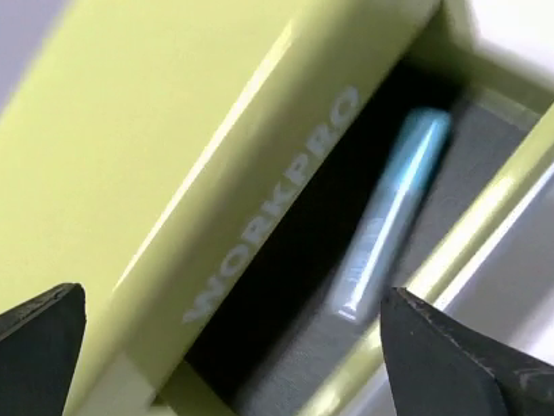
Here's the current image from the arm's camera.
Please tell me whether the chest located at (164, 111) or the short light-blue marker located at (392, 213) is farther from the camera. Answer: The short light-blue marker.
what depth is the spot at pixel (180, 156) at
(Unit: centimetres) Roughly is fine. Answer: ~22 cm.
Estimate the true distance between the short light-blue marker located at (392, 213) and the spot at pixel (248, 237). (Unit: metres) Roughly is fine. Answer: ~0.08 m.
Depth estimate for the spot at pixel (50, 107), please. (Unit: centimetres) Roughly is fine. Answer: ~26 cm.
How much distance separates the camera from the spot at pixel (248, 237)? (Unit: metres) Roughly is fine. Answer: ~0.25 m.
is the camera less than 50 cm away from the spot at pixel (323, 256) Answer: Yes.
